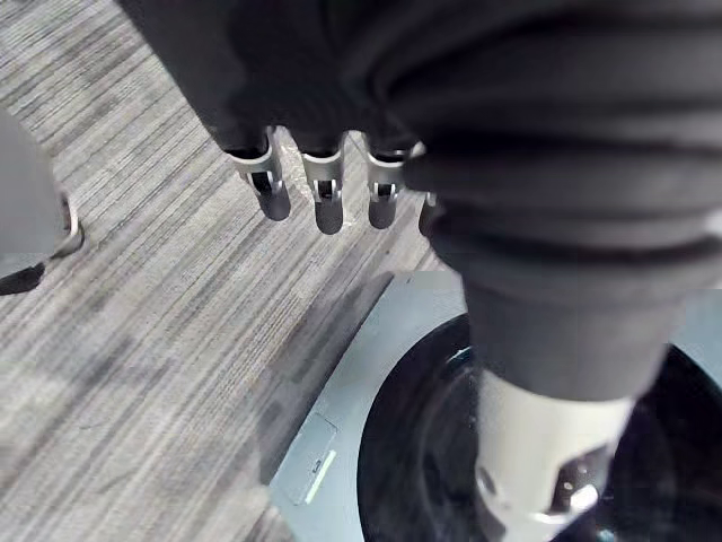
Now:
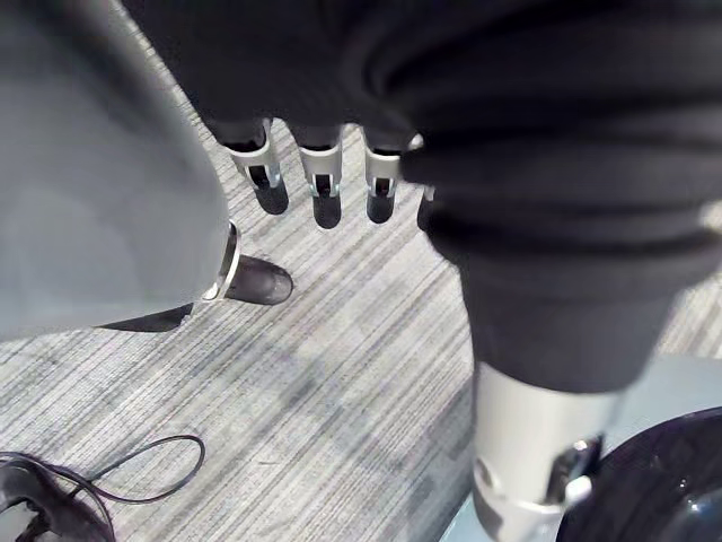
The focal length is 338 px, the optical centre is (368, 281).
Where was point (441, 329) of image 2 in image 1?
[273, 269]
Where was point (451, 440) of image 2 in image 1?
[294, 367]
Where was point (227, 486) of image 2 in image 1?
[46, 457]
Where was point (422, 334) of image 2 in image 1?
[253, 276]
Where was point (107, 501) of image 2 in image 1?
out of view
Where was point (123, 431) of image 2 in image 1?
out of view
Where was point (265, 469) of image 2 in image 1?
[89, 432]
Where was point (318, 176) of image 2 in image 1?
on the gripper
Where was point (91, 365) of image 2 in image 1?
out of view
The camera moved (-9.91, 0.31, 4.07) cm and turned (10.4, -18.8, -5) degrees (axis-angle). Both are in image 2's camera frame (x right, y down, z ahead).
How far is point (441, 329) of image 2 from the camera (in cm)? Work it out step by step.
Same point in image 1: (273, 269)
Lens distortion: small
Corrected for the turn = (273, 269) rotated by (-10.4, 18.8, 5) degrees = (385, 327)
Disparity in x = 385 - 441 = -56 px
Pixels from centre = 385 - 368 = 17 px
Depth = (focal length × move right - pixels from centre × move ahead) / disparity = (338 × (-9.91) - 17 × 4.07) / (-56) = (-3349.58 - 69.19) / (-56) = -3418.77 / (-56) = 61.0 cm
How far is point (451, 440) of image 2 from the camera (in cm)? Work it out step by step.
Same point in image 1: (294, 367)
Lens distortion: small
Corrected for the turn = (294, 367) rotated by (-10.4, 18.8, 5) degrees = (395, 432)
Disparity in x = 395 - 451 = -56 px
Pixels from centre = 395 - 368 = 27 px
Depth = (focal length × move right - pixels from centre × move ahead) / disparity = (338 × (-9.91) - 27 × 4.07) / (-56) = (-3349.58 - 109.89) / (-56) = -3459.47 / (-56) = 61.8 cm
